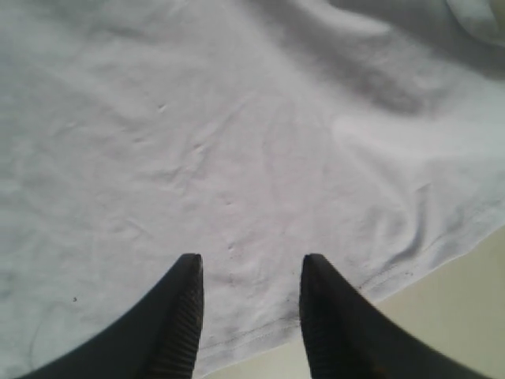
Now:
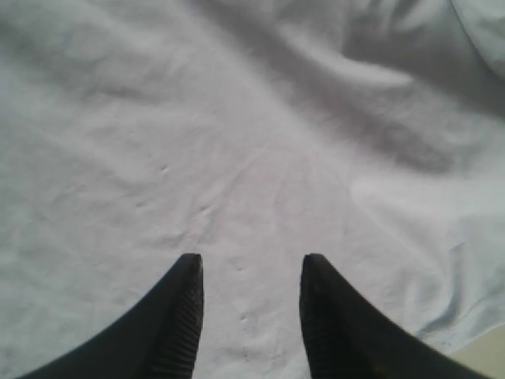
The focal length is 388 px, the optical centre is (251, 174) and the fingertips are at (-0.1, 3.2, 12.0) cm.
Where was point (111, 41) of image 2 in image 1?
out of view
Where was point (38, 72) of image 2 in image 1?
[43, 9]
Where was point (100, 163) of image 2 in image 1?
[101, 99]
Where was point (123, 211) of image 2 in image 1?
[122, 145]
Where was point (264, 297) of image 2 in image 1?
[250, 229]
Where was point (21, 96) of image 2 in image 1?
[26, 31]
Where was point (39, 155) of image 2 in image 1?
[41, 90]
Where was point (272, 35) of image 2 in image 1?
out of view
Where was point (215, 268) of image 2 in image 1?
[206, 201]
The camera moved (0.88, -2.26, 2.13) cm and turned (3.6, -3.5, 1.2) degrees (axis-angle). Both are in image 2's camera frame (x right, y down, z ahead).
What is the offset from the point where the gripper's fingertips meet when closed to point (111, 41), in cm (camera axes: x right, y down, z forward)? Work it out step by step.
In image 1: out of view, so can't triangulate
Depth by eye: about 21.3 cm
Right of the camera = (x - centre x) * depth / focal length = (111 - 251) * 21.3 / 388 = -7.7 cm
Down from the camera = (y - centre y) * depth / focal length = (41 - 174) * 21.3 / 388 = -7.3 cm
From the fingertips = (right, down, depth) - fingertips = (-7.7, -7.3, 21.3) - (-0.1, 3.2, 12.0) = (-7.6, -10.5, 9.3) cm
If I closed now, would that point be between the fingertips? no
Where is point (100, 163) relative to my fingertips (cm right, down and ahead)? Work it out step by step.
In image 1: (101, 99)
Lens distortion: small
With the camera's turn undone = (101, 99) rotated by (-3.6, 3.5, -1.2) degrees = (128, 128)
Disparity in y = 128 - 163 = -35 px
Pixels from centre = 128 - 174 = -46 px
Depth = (focal length * move down - pixels from centre * move ahead) / disparity = (388 * (-2.26) - (-46) * 2.13) / (-35) = (-876.88 - (-97.98)) / (-35) = -778.9 / (-35) = 22.3 cm
Right of the camera = (x - centre x) * depth / focal length = (100 - 251) * 22.3 / 388 = -8.7 cm
Down from the camera = (y - centre y) * depth / focal length = (163 - 174) * 22.3 / 388 = -0.6 cm
From the fingertips = (right, down, depth) - fingertips = (-8.7, -0.6, 22.3) - (-0.1, 3.2, 12.0) = (-8.6, -3.8, 10.3) cm
If I closed now, would that point be between the fingertips? no
